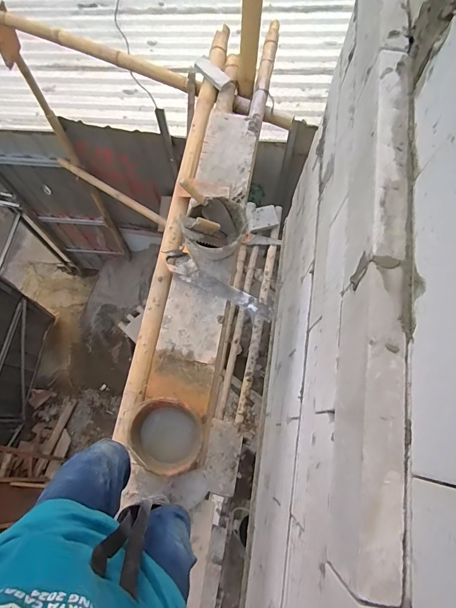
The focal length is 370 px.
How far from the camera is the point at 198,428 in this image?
1184mm

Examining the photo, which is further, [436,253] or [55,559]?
[436,253]

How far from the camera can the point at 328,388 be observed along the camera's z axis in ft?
3.116

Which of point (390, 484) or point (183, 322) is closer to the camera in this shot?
point (390, 484)

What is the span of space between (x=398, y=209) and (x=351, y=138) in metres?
0.405

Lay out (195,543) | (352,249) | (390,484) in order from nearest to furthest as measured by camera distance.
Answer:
(390,484) < (352,249) < (195,543)

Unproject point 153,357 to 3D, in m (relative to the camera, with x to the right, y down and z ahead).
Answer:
(-0.289, 0.206, 1.412)

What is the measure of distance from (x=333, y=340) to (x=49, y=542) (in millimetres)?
742

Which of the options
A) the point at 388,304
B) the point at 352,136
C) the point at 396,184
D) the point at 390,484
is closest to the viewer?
the point at 390,484

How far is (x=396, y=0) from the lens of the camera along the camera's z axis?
978 mm

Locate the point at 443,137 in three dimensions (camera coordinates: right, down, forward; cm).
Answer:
(41.0, -31.7, 71.3)

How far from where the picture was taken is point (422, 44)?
0.870m

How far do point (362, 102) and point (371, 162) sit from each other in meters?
0.288

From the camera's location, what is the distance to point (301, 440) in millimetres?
1135

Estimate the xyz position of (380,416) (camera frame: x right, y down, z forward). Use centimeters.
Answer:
(27.5, 20.4, 66.7)

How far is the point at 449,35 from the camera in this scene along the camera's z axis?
0.750 metres

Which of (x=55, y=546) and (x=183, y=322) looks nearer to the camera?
(x=55, y=546)

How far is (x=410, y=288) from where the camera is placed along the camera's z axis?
2.408ft

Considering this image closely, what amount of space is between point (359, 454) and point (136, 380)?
0.954 metres

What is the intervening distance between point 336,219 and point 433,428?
0.705 meters

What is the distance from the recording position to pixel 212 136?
1.694m

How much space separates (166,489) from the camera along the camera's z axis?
1168 mm

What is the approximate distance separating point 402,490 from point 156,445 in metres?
0.772
